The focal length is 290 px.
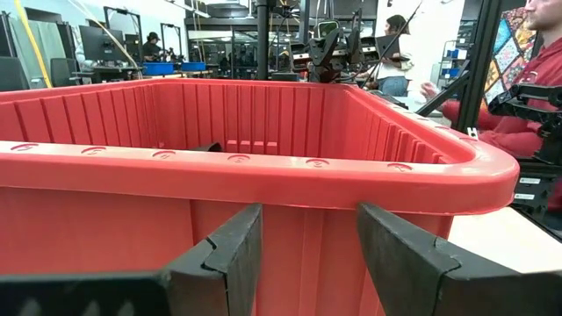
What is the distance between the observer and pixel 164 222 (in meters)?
0.134

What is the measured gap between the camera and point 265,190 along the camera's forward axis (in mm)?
116

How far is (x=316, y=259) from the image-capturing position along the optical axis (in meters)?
0.132

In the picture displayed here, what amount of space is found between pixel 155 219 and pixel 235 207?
41mm

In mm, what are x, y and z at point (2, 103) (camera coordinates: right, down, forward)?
(-314, -65, 314)

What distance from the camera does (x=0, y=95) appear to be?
317mm

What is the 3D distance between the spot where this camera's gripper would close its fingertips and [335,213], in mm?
20

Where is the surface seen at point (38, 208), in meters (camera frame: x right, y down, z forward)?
(-0.122, 0.024, 0.140)

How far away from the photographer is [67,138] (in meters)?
0.395

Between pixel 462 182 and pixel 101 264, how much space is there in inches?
6.95

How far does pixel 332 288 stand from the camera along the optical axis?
5.51 inches

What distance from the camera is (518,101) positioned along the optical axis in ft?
2.796

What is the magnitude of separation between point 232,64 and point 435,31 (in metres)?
4.098

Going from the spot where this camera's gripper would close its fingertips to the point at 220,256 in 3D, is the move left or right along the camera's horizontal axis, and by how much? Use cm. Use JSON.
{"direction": "left", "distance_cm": 2.4}

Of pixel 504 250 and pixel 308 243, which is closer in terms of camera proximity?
pixel 308 243

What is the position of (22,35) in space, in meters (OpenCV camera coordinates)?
(-4.170, -2.009, 4.506)

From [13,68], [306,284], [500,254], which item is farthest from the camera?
[13,68]

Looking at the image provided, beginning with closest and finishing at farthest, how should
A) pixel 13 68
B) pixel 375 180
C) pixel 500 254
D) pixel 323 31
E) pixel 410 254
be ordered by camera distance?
pixel 410 254, pixel 375 180, pixel 500 254, pixel 323 31, pixel 13 68

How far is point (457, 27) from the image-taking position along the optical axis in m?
4.988

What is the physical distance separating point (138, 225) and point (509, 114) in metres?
1.082

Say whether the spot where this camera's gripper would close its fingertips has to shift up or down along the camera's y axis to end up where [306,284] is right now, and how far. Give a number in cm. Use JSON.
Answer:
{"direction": "down", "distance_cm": 4.1}

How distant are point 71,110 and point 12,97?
0.244ft

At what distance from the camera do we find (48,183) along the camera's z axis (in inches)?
4.95

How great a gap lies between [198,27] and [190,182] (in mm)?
6947

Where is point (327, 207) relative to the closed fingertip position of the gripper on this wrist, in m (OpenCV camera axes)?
(0.008, 0.000, 0.007)

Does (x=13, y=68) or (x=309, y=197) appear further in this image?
(x=13, y=68)

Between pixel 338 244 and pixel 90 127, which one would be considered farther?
pixel 90 127
